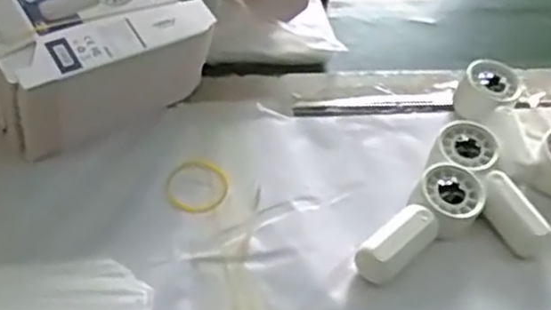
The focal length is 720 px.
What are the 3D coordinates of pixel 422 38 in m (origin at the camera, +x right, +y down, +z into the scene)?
(0.143, -0.115, 0.736)

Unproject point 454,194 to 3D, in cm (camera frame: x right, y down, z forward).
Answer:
(12.7, 2.9, 53.2)

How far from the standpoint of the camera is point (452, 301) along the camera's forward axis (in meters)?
0.504

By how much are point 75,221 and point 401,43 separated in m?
0.384

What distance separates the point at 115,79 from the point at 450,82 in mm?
309

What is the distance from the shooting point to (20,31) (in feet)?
1.643

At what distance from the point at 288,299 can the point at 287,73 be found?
0.755ft

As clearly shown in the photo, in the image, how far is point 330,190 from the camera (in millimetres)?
557

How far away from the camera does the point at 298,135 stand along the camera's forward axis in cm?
58.7

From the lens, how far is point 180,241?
19.83 inches

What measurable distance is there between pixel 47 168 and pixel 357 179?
239 mm

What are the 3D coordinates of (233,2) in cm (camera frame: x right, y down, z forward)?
(-4.1, -14.1, 67.1)

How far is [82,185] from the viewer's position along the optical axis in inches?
20.68

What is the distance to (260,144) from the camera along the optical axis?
57.3 cm

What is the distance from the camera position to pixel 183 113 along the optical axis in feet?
1.927

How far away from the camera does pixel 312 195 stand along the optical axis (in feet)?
1.803
